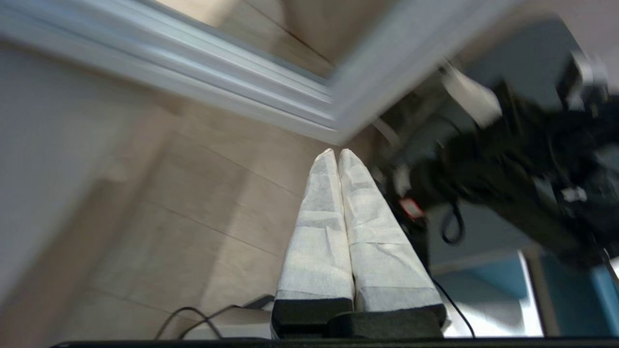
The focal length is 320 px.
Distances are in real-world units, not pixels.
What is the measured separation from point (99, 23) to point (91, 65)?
0.038 meters

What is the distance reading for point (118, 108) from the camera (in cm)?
33.3

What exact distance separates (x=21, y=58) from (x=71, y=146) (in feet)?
0.315

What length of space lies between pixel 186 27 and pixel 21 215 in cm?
22.0

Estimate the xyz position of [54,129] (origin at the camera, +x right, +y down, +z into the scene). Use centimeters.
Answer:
(-22.9, -4.5, 28.3)

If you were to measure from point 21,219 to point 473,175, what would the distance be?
1.451ft

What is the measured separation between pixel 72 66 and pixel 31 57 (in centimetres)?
3.1

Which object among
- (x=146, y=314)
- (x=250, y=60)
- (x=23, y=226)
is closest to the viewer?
(x=23, y=226)

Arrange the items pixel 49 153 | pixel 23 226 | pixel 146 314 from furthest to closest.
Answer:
pixel 146 314 > pixel 49 153 > pixel 23 226

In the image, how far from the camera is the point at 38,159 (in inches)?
10.48

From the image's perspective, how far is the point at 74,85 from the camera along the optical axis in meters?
0.310

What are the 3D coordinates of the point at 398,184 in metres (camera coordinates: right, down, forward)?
(0.130, 0.007, 0.471)

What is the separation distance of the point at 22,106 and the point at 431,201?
0.459 metres

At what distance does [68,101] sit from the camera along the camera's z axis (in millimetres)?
300

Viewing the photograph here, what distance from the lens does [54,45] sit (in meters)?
0.269

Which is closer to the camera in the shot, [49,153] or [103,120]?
[49,153]

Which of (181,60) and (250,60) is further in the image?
(250,60)

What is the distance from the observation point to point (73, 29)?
0.269 m

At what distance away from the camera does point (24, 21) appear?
25.2cm

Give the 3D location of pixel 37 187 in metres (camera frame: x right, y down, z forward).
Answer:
(-0.221, 0.006, 0.257)

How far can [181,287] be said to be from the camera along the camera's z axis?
37.13 inches

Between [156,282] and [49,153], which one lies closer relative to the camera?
[49,153]

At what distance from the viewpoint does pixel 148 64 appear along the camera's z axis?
313 mm
